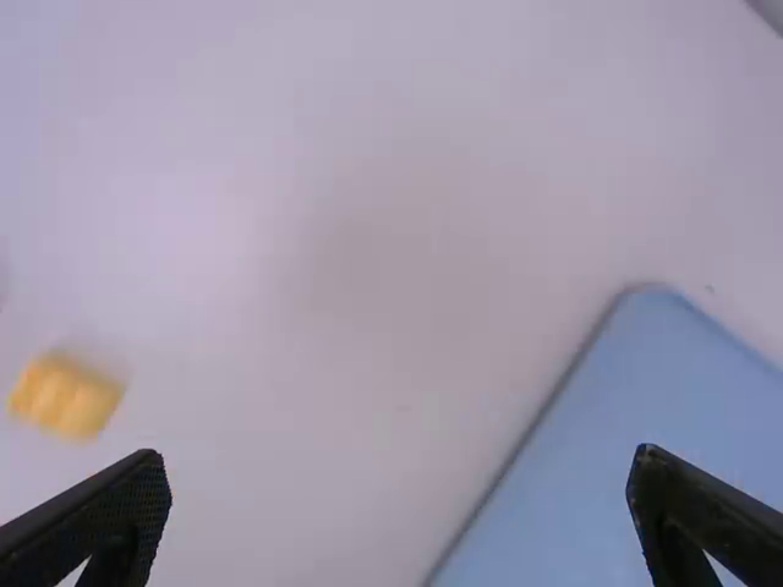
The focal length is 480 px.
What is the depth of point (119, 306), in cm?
27.8
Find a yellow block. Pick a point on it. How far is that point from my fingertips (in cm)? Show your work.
Where the fingertips would meet: pixel (396, 475), depth: about 9.5 cm
Yellow block: pixel (66, 394), depth: about 26.7 cm
Forward = object depth - fingertip depth = 26.7 - 9.5 = 17.2 cm
Right of the fingertips: about -18.4 cm
Down from the fingertips: about 1.9 cm
Straight-line distance = sqrt(forward^2 + right^2 + down^2) = sqrt(17.2^2 + (-18.4)^2 + 1.9^2) = 25.3 cm
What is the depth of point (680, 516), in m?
0.077
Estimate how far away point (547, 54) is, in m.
0.298
